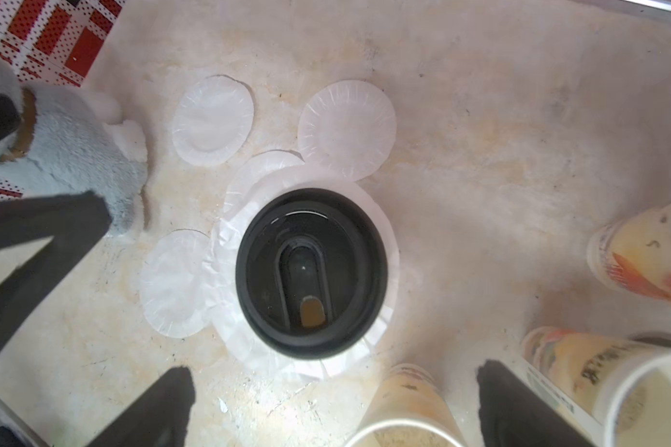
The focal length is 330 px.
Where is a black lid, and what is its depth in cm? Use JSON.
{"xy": [310, 271], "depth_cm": 17.7}
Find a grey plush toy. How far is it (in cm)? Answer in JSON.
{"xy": [72, 151], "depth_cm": 34.9}
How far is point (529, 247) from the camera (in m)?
0.326
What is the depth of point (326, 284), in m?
0.171
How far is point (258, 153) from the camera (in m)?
0.409
